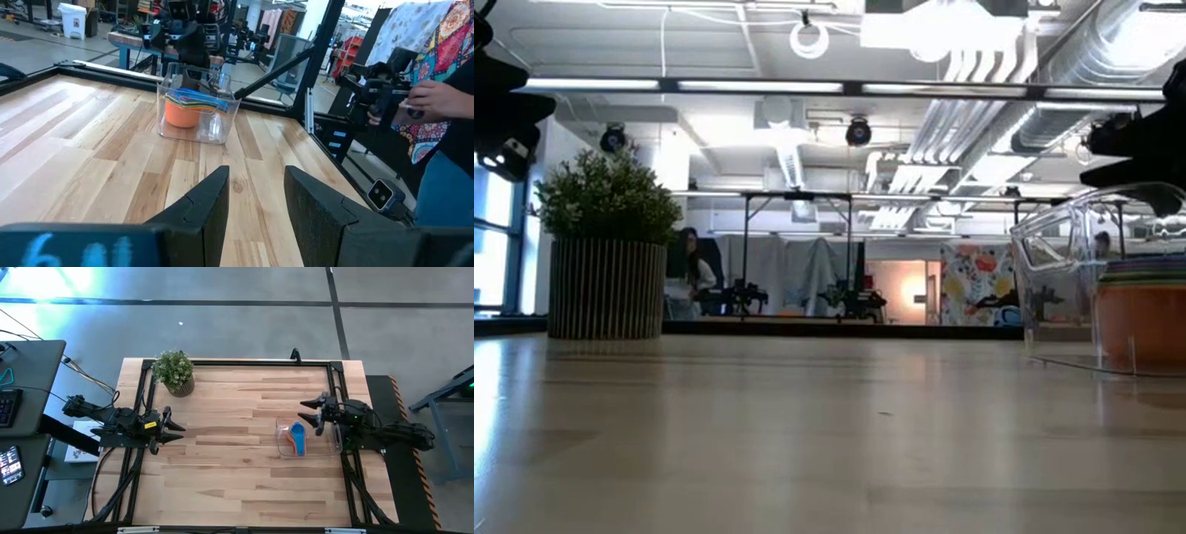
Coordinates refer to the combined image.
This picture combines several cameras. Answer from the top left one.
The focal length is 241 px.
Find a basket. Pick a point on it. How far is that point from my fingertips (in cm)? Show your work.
Where the fingertips would meet: at (260, 177), depth ≈ 11.0 cm
Basket: at (197, 111), depth ≈ 48.0 cm
Ahead = object depth - fingertip depth = 48.0 - 11.0 = 37.0 cm
Right of the fingertips ≈ -9.2 cm
Down from the fingertips ≈ -6.7 cm
Straight-line distance = √(ahead² + right² + down²) = √(37.0² + (-9.2)² + (-6.7)²) = 38.7 cm
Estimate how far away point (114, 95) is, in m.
0.627
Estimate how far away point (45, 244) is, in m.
0.035
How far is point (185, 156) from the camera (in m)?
0.451
